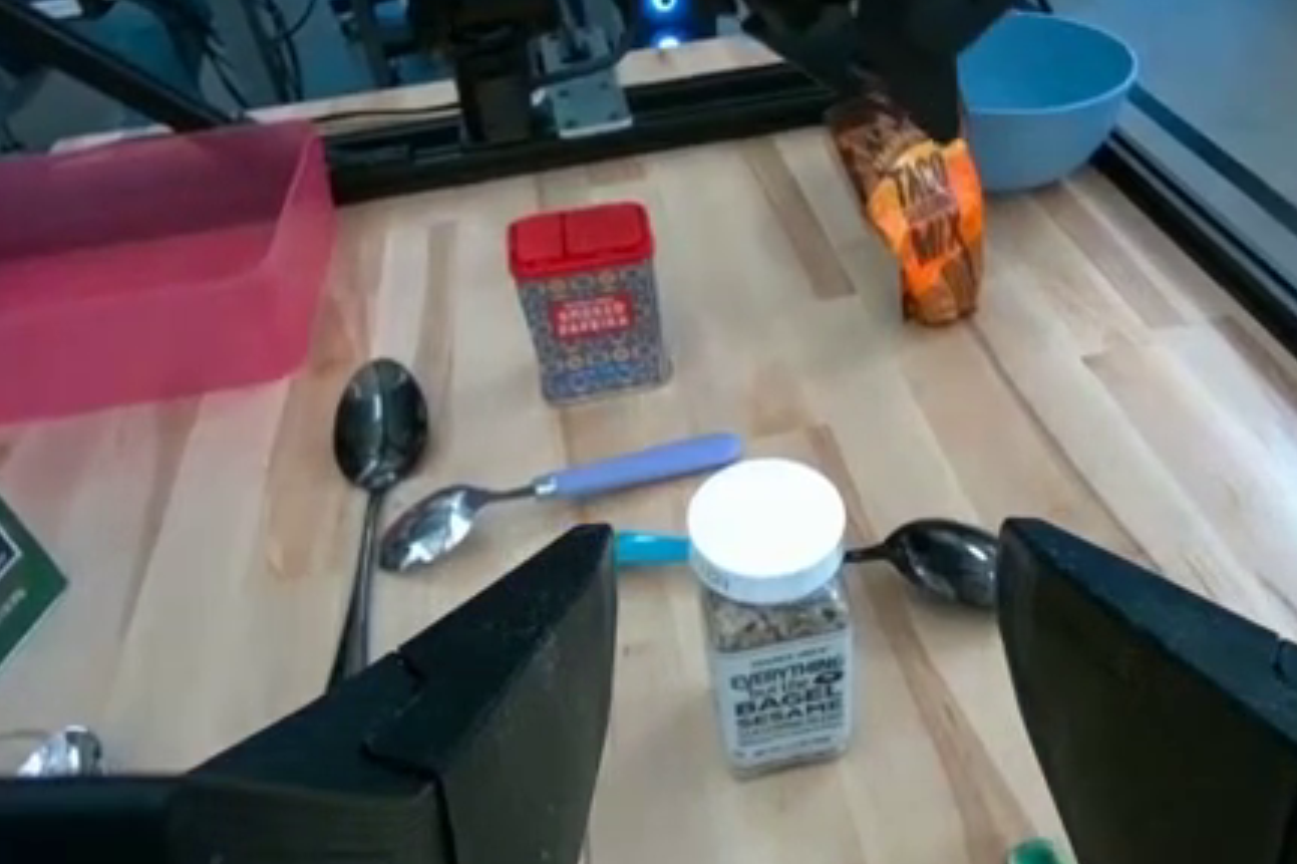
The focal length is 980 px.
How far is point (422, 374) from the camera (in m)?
0.51
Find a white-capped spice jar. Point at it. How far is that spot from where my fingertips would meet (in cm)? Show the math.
Where the fingertips would meet: at (830, 573), depth ≈ 10.9 cm
White-capped spice jar: at (771, 615), depth ≈ 27.6 cm
Ahead = object depth - fingertip depth = 27.6 - 10.9 = 16.7 cm
Right of the fingertips ≈ 0.0 cm
Down from the fingertips ≈ 4.0 cm
Distance = √(ahead² + right² + down²) = √(16.7² + 0.0² + 4.0²) = 17.2 cm
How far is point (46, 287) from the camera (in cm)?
59.2
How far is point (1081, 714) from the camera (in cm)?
9.2
